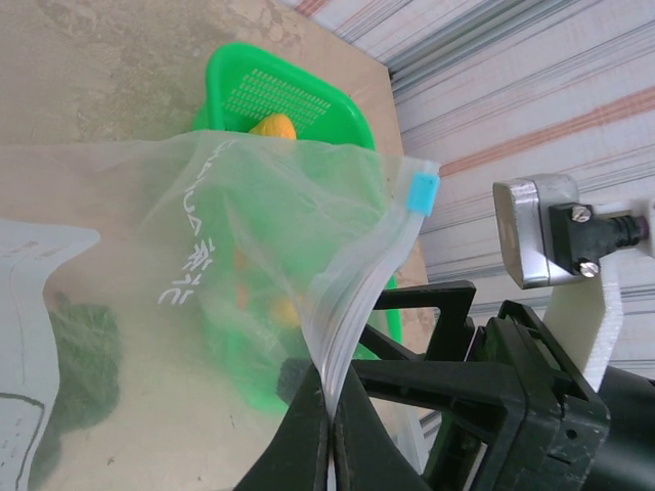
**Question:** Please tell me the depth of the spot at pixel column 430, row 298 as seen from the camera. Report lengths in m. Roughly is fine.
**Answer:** 0.21

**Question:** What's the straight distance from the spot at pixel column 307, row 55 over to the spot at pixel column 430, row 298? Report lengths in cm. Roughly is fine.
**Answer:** 57

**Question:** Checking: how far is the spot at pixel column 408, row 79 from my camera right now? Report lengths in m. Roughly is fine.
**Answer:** 0.90

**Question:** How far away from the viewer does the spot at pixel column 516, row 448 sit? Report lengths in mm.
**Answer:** 117

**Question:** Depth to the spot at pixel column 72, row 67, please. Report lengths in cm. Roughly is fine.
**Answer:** 38

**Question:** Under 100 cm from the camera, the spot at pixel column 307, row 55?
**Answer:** Yes

